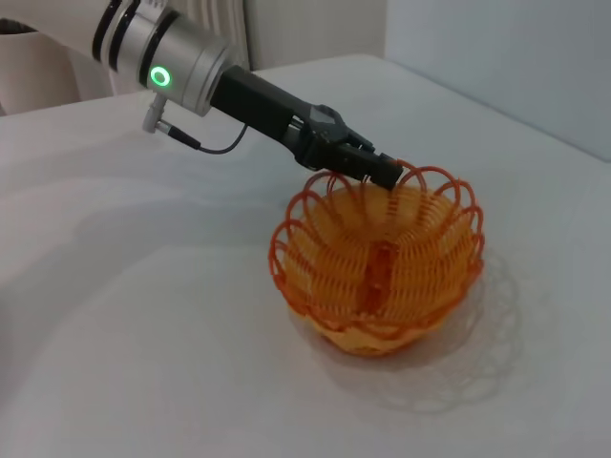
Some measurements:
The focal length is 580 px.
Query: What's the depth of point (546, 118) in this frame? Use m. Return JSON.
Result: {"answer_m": 0.530}
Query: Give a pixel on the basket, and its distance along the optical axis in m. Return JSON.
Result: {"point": [382, 277], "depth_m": 0.354}
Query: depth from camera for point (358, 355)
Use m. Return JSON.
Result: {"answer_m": 0.308}
